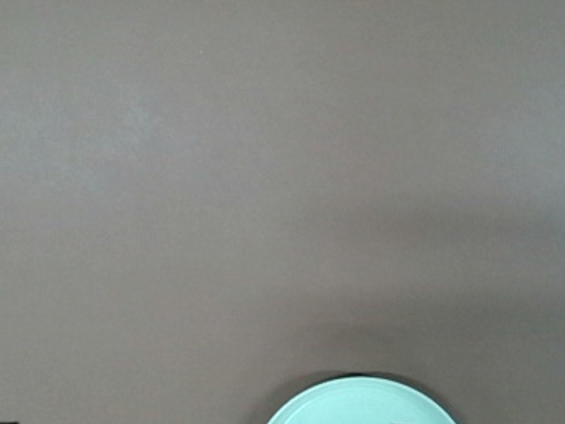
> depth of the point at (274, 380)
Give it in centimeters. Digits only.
54.6
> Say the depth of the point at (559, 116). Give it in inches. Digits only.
21.0
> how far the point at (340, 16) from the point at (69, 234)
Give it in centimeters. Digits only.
29.5
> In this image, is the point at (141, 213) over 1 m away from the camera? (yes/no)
no
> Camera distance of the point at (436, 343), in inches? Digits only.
21.4
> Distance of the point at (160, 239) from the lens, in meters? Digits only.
0.532
